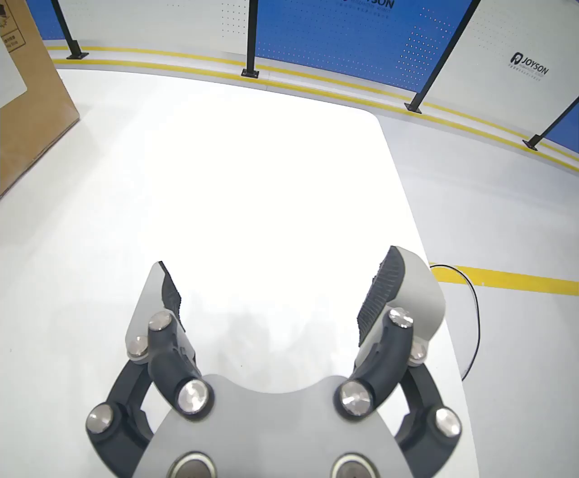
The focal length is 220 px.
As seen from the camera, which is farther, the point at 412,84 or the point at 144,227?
the point at 412,84

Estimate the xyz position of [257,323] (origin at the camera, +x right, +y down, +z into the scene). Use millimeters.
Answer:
(-21, 68, 178)

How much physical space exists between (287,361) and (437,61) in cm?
242.6

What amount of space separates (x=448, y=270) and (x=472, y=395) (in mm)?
513

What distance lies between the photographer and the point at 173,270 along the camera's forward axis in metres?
0.192

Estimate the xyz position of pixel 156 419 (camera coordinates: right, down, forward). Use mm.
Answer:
(-81, 114, 135)

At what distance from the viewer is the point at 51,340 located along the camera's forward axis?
6.01 inches

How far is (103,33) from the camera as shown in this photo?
1594 mm

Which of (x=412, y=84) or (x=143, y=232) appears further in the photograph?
(x=412, y=84)

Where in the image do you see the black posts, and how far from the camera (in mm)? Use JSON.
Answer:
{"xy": [249, 41], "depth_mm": 1601}

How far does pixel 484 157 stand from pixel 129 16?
2.980 m

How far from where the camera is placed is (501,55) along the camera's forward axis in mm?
1464

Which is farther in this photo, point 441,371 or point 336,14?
point 336,14

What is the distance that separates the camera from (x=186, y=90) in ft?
1.109

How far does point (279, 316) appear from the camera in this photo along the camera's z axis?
183mm

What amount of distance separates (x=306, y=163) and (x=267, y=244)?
0.435 ft

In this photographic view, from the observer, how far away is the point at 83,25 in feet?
5.015

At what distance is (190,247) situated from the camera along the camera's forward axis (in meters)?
0.205
